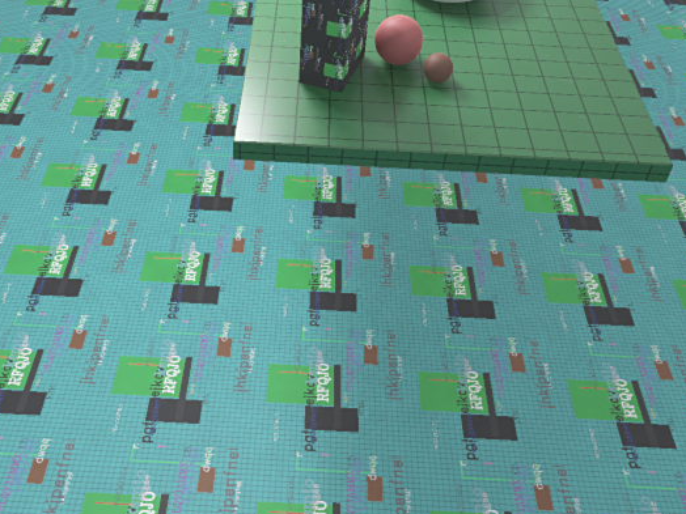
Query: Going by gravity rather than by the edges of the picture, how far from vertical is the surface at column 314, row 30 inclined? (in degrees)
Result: 0
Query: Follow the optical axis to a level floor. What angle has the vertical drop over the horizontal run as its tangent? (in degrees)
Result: 45
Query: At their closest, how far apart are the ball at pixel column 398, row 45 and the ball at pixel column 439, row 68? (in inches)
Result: 0.7
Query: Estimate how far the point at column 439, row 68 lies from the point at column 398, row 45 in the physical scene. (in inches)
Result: 2.5
